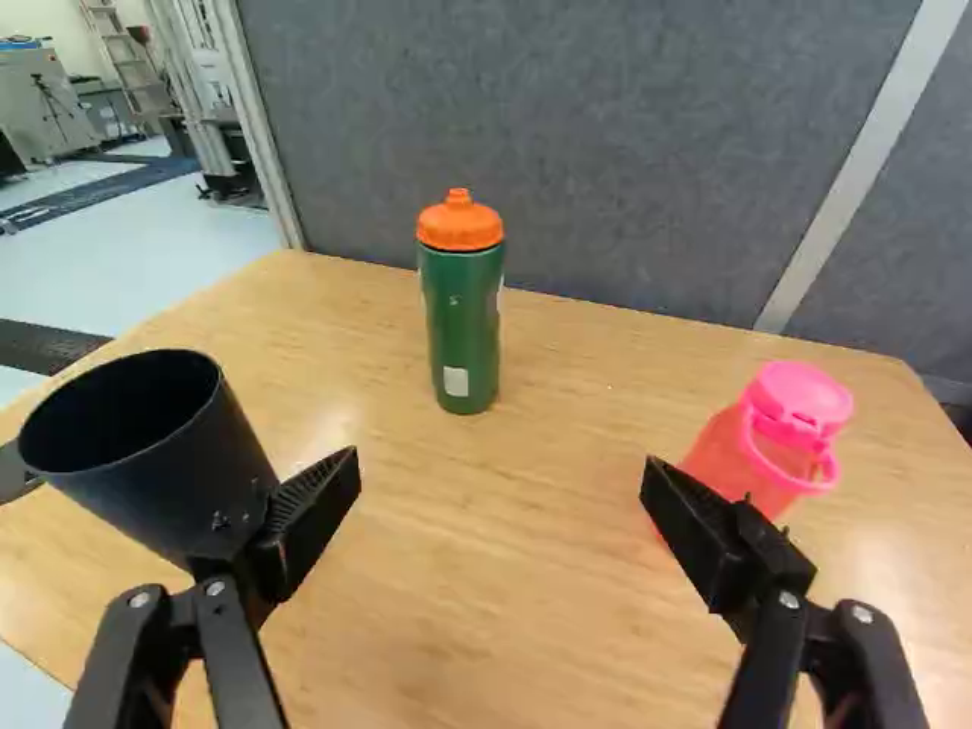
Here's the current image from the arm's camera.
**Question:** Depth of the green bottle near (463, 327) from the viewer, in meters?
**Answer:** 0.326

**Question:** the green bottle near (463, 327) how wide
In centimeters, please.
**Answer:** 6.6

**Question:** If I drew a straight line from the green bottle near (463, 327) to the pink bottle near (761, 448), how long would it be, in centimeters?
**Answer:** 23.4

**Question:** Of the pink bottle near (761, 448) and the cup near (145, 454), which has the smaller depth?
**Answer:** cup

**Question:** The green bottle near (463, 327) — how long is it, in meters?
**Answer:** 0.219

